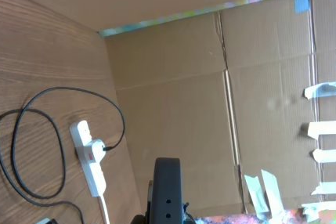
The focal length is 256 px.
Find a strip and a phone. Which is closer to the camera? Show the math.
Strip: at (95, 178), depth ≈ 67.0 cm
Phone: at (166, 192), depth ≈ 9.0 cm
Comparison: 9.0 < 67.0
Closer: phone
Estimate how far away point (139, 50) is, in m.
0.988
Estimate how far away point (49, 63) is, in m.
0.581
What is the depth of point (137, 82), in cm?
101.7
